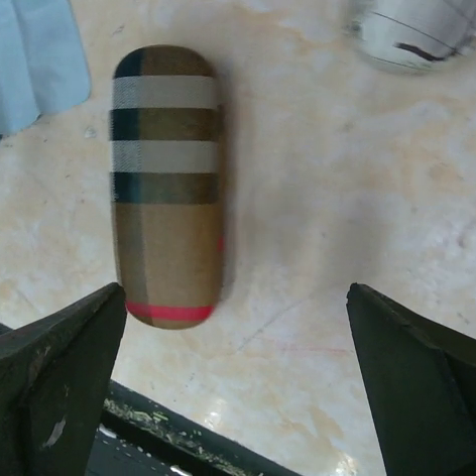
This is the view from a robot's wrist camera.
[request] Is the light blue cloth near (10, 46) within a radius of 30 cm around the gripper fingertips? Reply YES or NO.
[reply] YES
